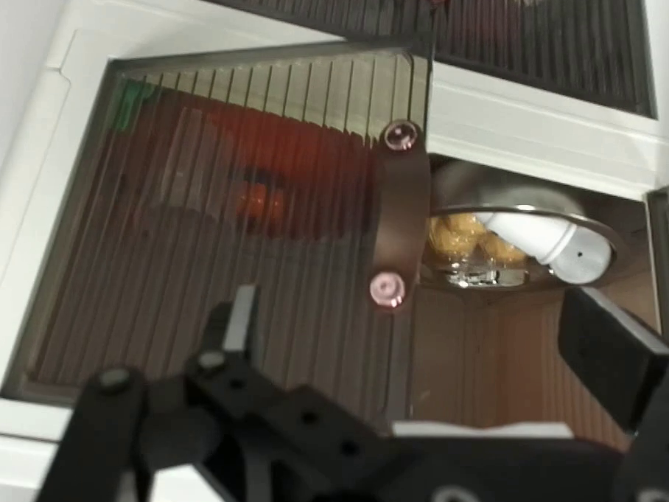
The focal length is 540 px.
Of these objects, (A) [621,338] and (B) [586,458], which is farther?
(A) [621,338]

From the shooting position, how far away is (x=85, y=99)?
303 millimetres

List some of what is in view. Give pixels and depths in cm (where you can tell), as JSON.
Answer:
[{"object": "white bottle", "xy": [547, 241], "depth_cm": 40.2}, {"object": "brown handle", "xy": [400, 211]}, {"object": "metal bowl", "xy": [524, 207], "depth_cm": 38.7}]

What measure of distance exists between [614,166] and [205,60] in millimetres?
297

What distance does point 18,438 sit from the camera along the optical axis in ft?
0.83

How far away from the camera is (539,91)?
40.8 centimetres

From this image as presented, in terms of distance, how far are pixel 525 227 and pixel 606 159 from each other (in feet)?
0.25

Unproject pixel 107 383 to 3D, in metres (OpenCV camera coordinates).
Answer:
(-0.044, 0.026, 0.102)

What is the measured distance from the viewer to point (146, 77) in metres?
0.33

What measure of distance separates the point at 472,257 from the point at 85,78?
0.35 meters

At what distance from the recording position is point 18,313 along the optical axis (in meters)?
0.27

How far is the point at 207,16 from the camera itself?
0.35m

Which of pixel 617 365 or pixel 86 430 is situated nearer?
pixel 86 430

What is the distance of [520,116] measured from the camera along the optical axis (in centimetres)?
39.9

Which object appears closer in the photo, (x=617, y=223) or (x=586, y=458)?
(x=586, y=458)

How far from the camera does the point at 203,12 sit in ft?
1.13

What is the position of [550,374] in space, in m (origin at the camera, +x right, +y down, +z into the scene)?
(0.201, 0.115, 0.514)

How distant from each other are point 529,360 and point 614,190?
206 millimetres
